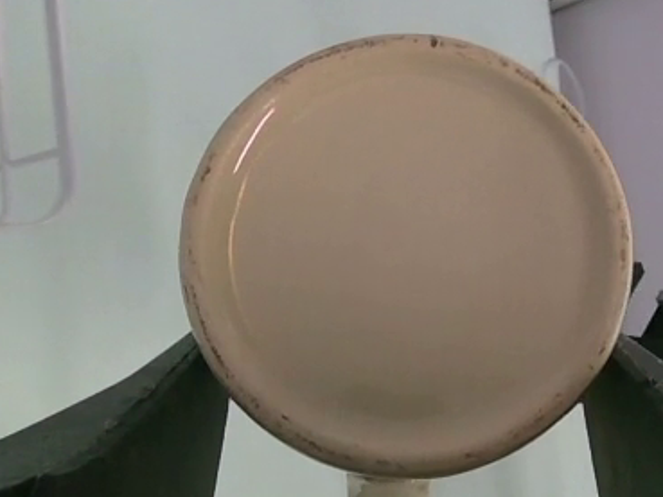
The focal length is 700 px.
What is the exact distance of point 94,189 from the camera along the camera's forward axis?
410 millimetres

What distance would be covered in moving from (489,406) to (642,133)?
80.6 centimetres

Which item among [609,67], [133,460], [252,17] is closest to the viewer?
[133,460]

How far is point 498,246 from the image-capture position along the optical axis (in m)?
0.11

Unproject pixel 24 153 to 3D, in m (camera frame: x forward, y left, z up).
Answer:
(0.386, 0.159, 0.050)

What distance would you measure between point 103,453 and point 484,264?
62 mm

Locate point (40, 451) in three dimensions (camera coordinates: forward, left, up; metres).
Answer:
(0.087, 0.034, -0.024)

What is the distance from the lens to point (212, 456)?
0.13m

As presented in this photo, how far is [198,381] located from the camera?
12.4 cm

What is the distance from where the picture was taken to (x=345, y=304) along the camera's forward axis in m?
0.11

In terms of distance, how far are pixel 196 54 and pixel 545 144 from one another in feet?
1.30

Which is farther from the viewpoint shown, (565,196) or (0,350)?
(0,350)

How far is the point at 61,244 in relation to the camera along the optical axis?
0.39 m

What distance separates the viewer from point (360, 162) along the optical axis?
0.12 m

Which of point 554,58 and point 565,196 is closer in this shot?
point 565,196

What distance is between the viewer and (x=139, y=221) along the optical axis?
426mm

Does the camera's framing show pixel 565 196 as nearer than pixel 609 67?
Yes

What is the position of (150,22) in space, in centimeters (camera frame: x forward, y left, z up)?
(45.1, 11.1, 14.0)

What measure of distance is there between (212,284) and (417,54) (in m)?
0.05

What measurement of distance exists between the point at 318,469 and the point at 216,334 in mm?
404

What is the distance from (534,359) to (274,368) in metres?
0.04

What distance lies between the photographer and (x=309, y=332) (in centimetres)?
11.4

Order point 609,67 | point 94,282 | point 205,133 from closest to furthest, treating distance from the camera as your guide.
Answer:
point 94,282
point 205,133
point 609,67
